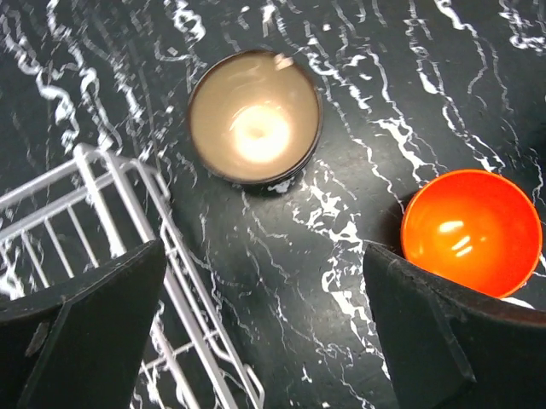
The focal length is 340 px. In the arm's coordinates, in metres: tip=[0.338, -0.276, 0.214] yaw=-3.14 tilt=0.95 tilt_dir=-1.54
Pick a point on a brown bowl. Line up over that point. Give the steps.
Brown bowl: at (254, 128)
Going straight down, the gripper lands at: (275, 239)
Gap right in the picture ≈ -0.019 m
Gap up in the picture ≈ 0.104 m
Picture right, in the arm's axes = (cos(yaw), sin(yaw)) = (cos(-3.14), sin(-3.14)) = (-1.000, -0.002)
Picture up, in the arm's axes = (-sin(yaw), cos(yaw)) = (0.002, -1.000)
Move = gap right * picture right + gap up * picture up = -0.019 * (-1.000, -0.002) + 0.104 * (0.002, -1.000) = (0.019, -0.104) m
Target = tip + move = (0.338, -0.276) + (0.019, -0.104) = (0.357, -0.380) m
Length of the move = sqrt(0.019^2 + (-0.104)^2) = 0.106 m
Lined up already (within 0.02 m)? 0.106 >= 0.02, so no
